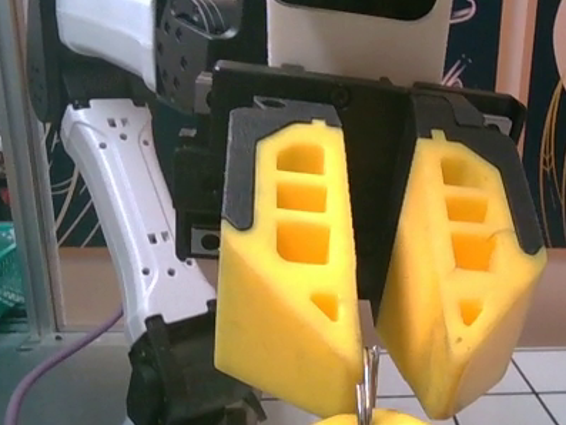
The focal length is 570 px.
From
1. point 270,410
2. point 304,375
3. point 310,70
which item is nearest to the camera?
point 304,375

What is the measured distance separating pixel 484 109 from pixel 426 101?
2.7cm

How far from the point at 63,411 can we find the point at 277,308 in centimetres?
56.6

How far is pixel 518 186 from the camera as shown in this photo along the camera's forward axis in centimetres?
12.6

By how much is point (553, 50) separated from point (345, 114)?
639mm

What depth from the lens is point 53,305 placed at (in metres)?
0.764

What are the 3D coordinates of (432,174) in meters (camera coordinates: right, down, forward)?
(0.034, -0.009, 0.125)

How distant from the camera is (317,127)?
0.135 metres

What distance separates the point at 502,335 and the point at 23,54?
2.331 feet

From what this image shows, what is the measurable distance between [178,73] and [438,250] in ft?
0.741

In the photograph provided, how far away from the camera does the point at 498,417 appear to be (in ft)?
1.771

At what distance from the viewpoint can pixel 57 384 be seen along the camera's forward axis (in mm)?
638

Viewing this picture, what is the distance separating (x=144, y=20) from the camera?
0.338m

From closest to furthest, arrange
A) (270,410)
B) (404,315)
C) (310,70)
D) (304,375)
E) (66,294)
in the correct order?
(304,375), (404,315), (310,70), (270,410), (66,294)

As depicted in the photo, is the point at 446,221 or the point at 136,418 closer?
the point at 446,221

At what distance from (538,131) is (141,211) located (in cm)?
51.3

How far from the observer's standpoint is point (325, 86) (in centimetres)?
14.9

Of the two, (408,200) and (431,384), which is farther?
(408,200)

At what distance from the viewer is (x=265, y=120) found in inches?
5.31

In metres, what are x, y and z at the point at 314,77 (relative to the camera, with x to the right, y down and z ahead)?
(0.009, -0.035, 0.149)

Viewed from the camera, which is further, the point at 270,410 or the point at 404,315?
the point at 270,410

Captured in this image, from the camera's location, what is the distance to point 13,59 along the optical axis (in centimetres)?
68.6

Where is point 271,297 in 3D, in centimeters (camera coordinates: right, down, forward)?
(-0.2, 1.5, 10.0)
